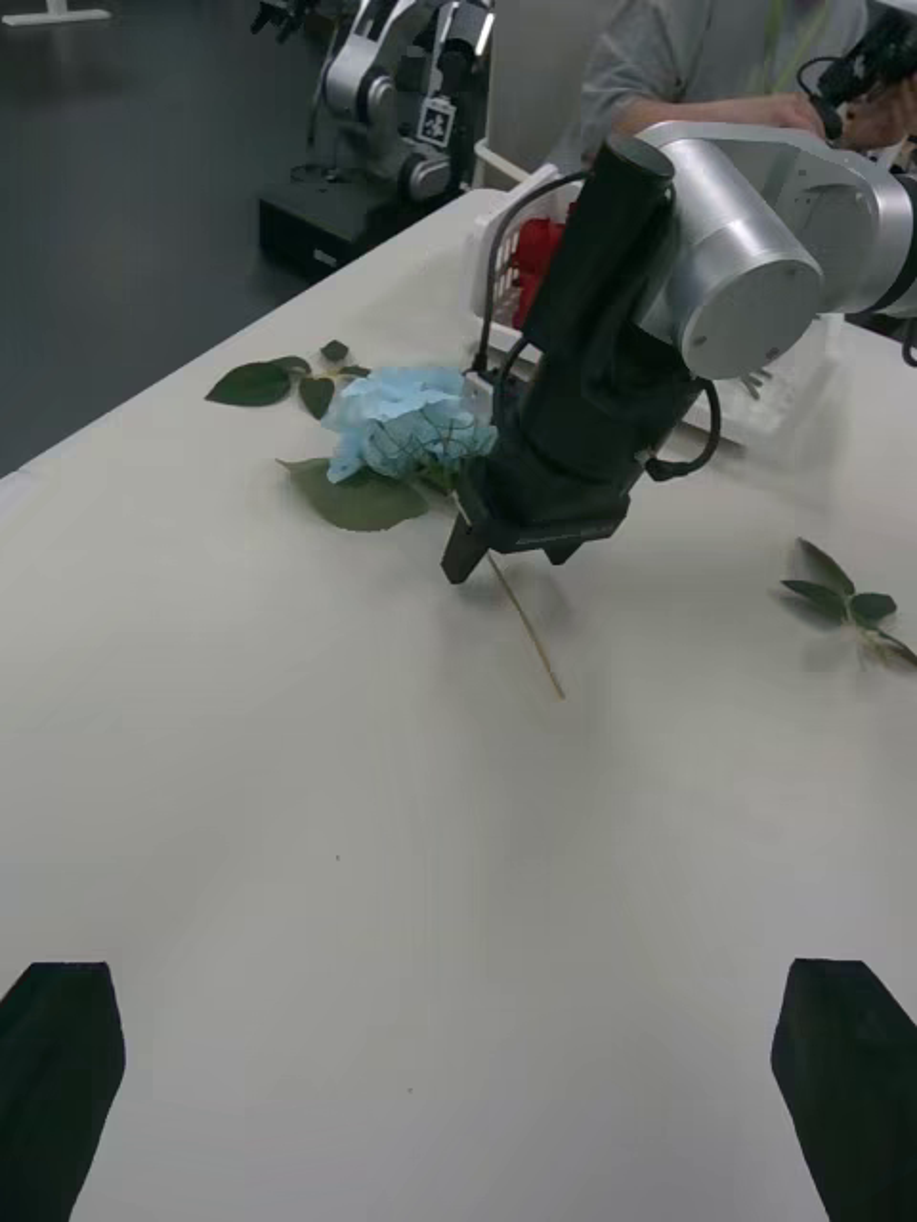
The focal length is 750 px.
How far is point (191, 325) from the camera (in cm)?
211.5
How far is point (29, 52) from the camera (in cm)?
328.6
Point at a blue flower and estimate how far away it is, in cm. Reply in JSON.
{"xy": [386, 422], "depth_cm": 52.7}
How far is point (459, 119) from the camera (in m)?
2.12
